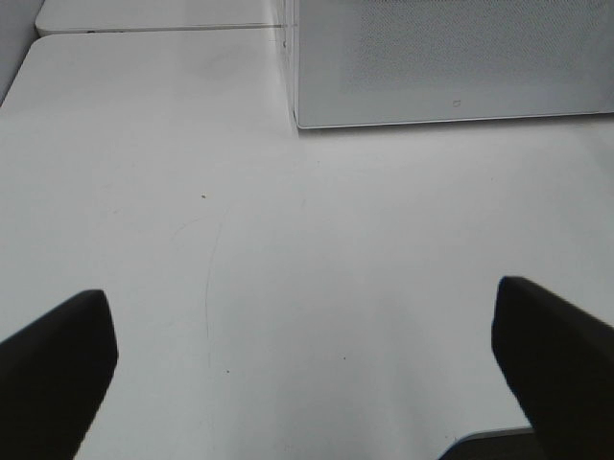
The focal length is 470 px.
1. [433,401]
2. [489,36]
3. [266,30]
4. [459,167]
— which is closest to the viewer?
[433,401]

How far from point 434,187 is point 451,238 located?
2.59 inches

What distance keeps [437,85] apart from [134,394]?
40.8 centimetres

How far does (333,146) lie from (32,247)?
1.043 feet

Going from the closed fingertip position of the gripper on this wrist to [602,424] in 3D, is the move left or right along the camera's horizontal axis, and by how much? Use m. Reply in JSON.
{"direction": "right", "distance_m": 0.052}

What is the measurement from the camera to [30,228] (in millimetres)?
459

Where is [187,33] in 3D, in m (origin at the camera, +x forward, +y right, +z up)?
(0.691, -0.171, 0.256)

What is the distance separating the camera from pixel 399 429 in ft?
1.11

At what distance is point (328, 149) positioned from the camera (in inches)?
20.90

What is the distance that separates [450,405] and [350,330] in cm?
9.1

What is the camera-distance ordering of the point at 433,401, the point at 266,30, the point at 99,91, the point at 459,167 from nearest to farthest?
the point at 433,401, the point at 459,167, the point at 99,91, the point at 266,30

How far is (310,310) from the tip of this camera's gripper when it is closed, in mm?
286

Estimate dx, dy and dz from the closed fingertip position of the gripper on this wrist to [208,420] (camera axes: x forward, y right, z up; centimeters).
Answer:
(22.3, -7.0, -12.1)

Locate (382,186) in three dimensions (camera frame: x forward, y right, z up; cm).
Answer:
(49.4, 8.0, 2.4)

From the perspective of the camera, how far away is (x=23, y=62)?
64.2cm

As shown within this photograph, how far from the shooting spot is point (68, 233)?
454 mm

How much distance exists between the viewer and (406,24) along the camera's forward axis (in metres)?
0.45

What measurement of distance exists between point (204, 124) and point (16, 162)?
20.4cm

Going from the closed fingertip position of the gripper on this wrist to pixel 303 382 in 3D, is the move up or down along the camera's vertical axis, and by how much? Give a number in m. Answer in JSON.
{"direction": "down", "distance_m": 0.101}

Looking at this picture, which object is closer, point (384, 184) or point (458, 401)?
point (458, 401)

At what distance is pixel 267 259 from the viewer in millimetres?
435

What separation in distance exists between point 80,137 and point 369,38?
0.34m

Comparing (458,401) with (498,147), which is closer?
(458,401)

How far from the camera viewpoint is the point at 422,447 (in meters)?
0.33

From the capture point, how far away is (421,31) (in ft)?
1.49

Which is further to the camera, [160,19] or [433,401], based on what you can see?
[160,19]

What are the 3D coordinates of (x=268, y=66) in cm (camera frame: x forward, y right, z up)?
(63.7, -5.0, 19.1)
